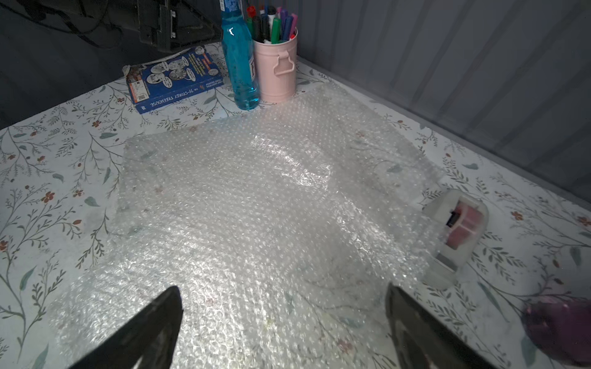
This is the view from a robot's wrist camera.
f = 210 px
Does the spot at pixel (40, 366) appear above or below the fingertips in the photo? Below
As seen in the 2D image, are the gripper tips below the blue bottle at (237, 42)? Yes
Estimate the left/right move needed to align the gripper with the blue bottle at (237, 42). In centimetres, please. Left by 8.5 centimeters
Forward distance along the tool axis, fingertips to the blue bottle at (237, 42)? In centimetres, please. 33.8 centimeters
